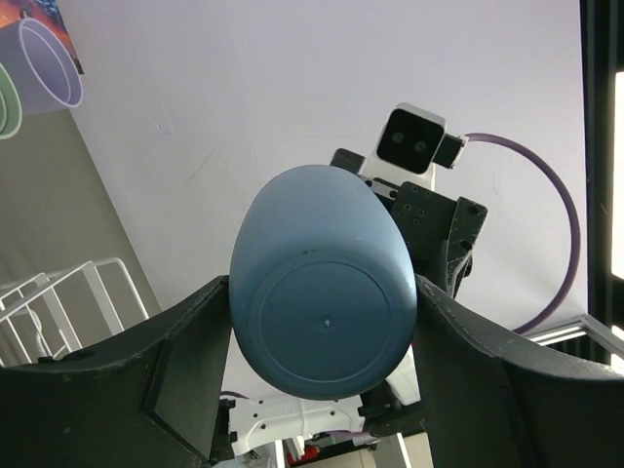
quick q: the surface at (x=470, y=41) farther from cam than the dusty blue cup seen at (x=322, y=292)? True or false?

true

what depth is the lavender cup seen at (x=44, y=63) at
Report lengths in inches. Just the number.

16.4

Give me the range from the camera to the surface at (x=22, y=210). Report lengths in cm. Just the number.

46.6

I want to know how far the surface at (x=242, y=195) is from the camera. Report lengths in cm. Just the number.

74.2

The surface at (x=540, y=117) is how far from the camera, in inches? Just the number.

29.3

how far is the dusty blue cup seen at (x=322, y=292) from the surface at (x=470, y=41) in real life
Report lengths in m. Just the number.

0.748

